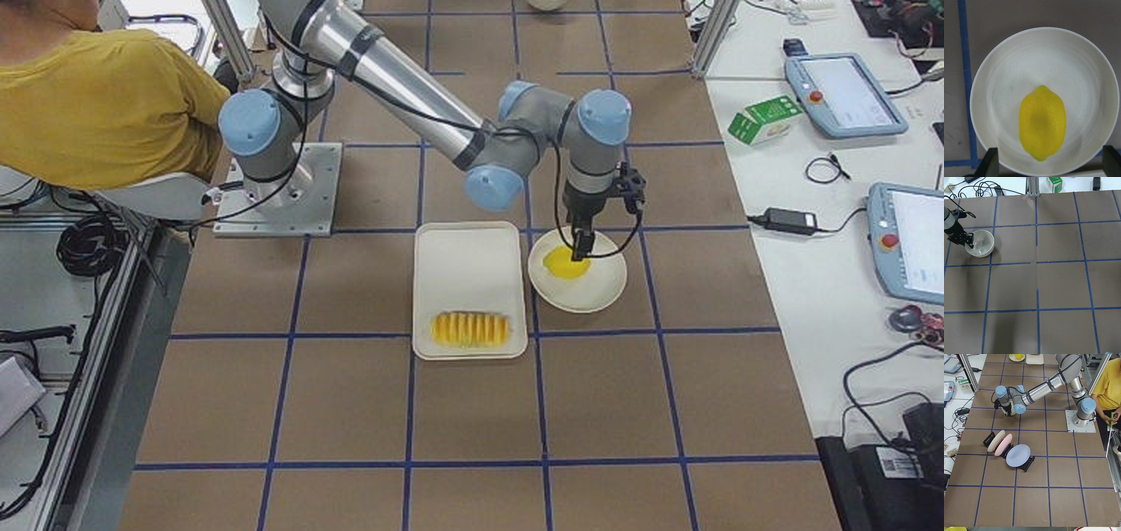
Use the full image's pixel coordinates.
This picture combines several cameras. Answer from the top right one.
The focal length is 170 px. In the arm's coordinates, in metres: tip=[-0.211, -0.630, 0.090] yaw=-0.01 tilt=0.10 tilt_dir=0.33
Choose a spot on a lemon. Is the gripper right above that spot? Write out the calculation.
Lemon: pixel (1042, 124)
Where the gripper would land: (1044, 138)
Gap right in the picture ≈ -0.002 m
Gap up in the picture ≈ 0.017 m
Picture right, in the arm's axes = (cos(yaw), sin(yaw)) = (cos(-0.01), sin(-0.01)) = (1.000, -0.010)
Picture up, in the arm's axes = (-sin(yaw), cos(yaw)) = (0.010, 1.000)
Move = gap right × picture right + gap up × picture up = -0.002 × (1.000, -0.010) + 0.017 × (0.010, 1.000) = (-0.002, 0.017) m
New position = tip + move = (-0.211, -0.630) + (-0.002, 0.017) = (-0.213, -0.613) m
Distance to move = √((-0.002)² + 0.017²) = 0.017 m
Lined up (within 0.02 m)? 0.017 < 0.02, so yes
